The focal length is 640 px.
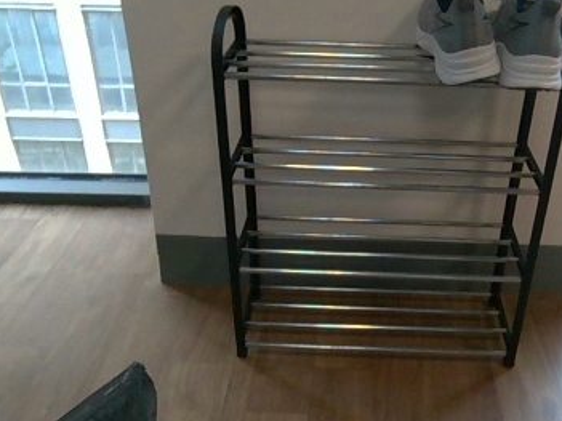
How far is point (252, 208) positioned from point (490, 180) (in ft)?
1.440

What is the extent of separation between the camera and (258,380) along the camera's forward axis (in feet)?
3.406

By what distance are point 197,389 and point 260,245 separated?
31.0 centimetres

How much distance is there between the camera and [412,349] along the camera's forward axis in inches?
41.31

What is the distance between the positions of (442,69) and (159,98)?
1.739 ft

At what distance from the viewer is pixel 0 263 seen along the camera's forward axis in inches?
55.53

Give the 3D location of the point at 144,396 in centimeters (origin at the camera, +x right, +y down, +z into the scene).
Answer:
(-2.0, 2.8, 9.6)

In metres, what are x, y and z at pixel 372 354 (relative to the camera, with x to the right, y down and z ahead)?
(0.157, 0.246, 1.071)

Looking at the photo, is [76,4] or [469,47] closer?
[469,47]

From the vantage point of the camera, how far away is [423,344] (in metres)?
1.068

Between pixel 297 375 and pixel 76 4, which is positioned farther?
pixel 76 4

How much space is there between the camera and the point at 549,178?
948 millimetres

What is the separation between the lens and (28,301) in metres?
1.276

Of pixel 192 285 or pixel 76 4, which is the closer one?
pixel 192 285

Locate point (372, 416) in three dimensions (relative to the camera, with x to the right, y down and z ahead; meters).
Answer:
(0.139, 0.315, 0.948)

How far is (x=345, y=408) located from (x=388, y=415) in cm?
6.8

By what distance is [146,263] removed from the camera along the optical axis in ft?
4.511

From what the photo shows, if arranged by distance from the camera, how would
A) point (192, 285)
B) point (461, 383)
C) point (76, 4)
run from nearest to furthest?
1. point (461, 383)
2. point (192, 285)
3. point (76, 4)

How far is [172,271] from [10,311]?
305 mm

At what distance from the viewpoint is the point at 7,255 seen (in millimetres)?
1443

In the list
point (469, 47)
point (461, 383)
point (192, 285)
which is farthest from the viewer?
point (192, 285)

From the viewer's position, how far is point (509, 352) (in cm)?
100.9

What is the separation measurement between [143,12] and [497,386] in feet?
2.737
